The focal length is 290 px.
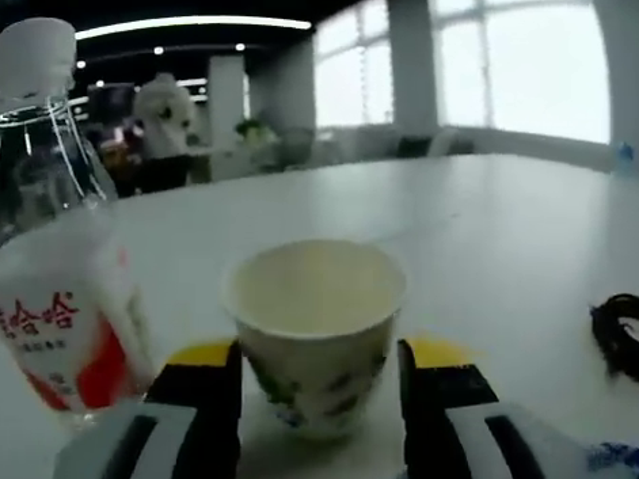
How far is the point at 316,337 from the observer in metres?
0.078

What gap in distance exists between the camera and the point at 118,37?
8.884 ft

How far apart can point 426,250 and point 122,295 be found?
294mm

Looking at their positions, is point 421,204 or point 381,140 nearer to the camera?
point 421,204

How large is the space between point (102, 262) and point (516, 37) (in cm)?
276.4

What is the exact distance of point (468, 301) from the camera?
20.8cm

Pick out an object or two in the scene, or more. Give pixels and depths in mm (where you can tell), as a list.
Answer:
- white table (510,227): 353 mm
- paper cup (314,329)
- clear bottle (49,296)

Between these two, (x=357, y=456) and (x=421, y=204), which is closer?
(x=357, y=456)

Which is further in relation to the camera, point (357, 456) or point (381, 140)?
point (381, 140)

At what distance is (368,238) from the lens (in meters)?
0.345

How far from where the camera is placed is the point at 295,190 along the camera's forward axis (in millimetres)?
611

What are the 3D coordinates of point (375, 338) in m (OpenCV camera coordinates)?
(0.017, 0.031, 0.086)

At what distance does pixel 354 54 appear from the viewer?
3152mm

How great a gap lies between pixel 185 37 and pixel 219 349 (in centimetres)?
521.5

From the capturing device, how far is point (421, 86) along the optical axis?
2.511 m

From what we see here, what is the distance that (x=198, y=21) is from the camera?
2.603 meters

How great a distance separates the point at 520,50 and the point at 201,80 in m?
4.907

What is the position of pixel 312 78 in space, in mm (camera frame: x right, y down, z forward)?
(-104, -2503, 3986)
